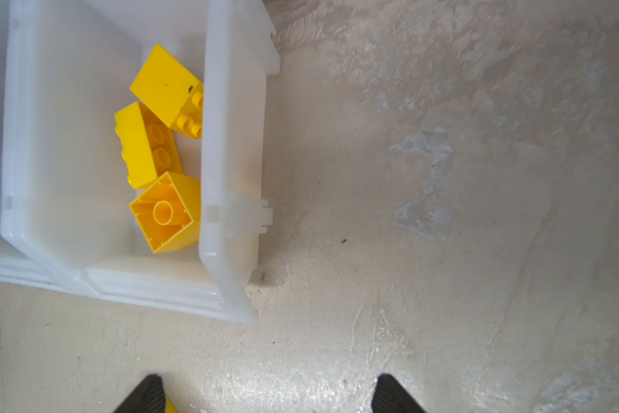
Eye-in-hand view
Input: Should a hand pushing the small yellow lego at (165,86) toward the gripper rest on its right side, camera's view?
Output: No
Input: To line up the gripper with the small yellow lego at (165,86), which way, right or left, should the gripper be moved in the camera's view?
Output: Left
